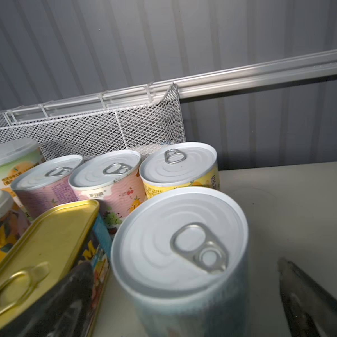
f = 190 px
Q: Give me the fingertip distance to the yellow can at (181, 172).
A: The yellow can at (181, 172) is 0.08 m away.
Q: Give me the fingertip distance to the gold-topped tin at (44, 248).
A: The gold-topped tin at (44, 248) is 0.11 m away.
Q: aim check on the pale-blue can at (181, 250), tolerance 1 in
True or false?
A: true
